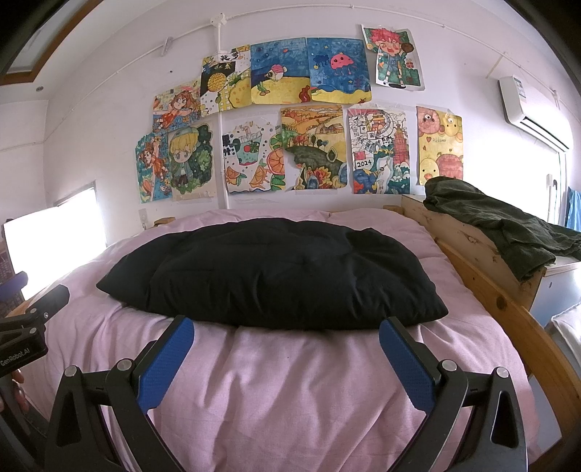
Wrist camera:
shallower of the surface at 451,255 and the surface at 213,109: The surface at 451,255
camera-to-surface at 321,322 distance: 24.1 centimeters
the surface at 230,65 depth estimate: 70.9 centimeters
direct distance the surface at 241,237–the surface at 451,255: 47.1 centimeters
